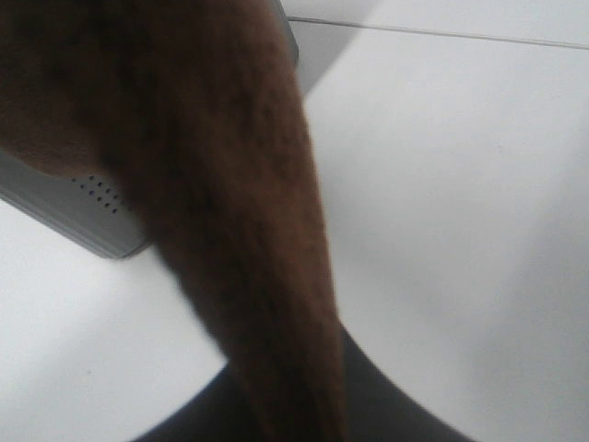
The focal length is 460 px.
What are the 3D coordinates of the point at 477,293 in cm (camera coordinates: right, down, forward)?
(11.3, 4.5, 28.7)

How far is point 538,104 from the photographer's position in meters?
0.33

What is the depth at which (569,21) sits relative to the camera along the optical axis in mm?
361

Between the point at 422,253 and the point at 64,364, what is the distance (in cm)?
29.0

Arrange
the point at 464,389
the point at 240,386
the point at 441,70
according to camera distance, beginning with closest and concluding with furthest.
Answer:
the point at 240,386 < the point at 464,389 < the point at 441,70

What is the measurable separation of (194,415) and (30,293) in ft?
1.37

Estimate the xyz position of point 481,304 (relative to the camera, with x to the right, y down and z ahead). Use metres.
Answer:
(0.114, 0.050, 0.284)

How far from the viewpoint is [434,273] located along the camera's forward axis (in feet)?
0.99

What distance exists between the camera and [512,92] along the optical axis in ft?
1.14

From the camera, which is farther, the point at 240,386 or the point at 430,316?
the point at 430,316

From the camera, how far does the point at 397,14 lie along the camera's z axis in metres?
0.43

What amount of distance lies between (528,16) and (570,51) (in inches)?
2.11

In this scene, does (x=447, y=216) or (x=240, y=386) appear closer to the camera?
(x=240, y=386)

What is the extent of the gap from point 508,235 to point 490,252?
0.02 metres

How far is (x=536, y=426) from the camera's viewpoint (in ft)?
0.81

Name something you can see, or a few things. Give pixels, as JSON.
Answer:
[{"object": "towel", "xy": [229, 185]}]

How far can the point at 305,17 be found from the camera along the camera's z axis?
46.9cm

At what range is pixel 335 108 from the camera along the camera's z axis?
0.40 metres
